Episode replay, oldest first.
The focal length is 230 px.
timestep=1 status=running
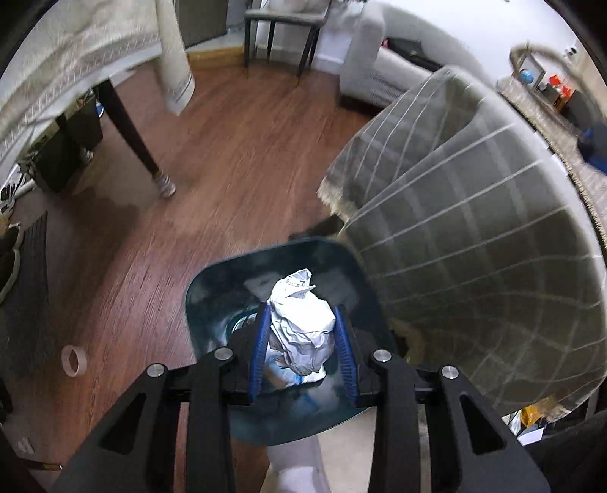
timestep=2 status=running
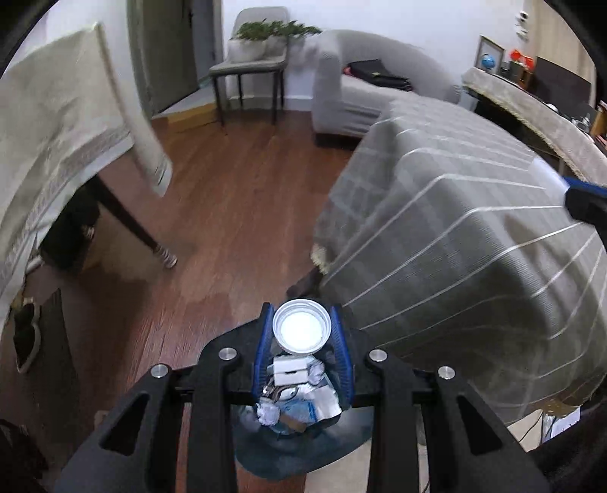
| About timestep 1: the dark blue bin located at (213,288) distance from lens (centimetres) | 30.3 |
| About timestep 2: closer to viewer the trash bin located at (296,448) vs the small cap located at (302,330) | small cap |
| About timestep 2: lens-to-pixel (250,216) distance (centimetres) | 81.5 |
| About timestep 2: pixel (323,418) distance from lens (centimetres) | 41.1 |
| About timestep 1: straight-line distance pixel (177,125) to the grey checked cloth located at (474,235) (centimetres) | 102.7 |
